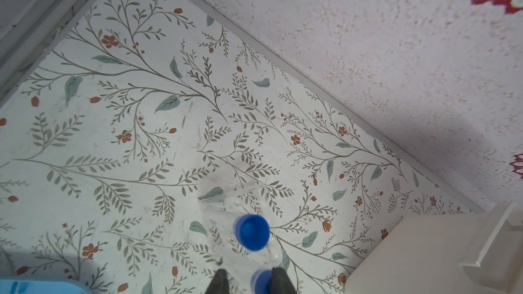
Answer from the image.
Operator: Would a 2.8 cm advance of the gripper push its fingertips past the spot where they're even with the blue cap seen at <252, 228>?
(A) Yes (B) No
Robot: (A)
Operator: With the gripper heading straight on, would it pass within 3 cm of the blue cap seen at <252, 228>?
(A) No (B) Yes
Robot: (B)
